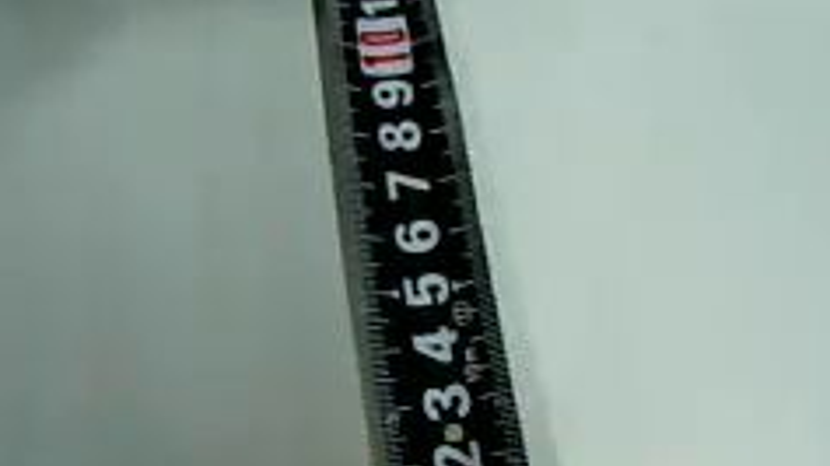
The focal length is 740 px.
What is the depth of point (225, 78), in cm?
15.3
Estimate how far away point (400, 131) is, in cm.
12.6
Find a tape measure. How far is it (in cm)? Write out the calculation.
Position in the image: (439, 373)
Edge pixels: (344, 227), (474, 201)
Size in pixels = √((474 - 344)² + (227 - 201)²) = 133 px
True size ≈ 2.2 cm
Depth = focal length × true size / size in pixels = 740 × 2.2 / 133 = 12.2 cm
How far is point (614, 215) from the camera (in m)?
0.144
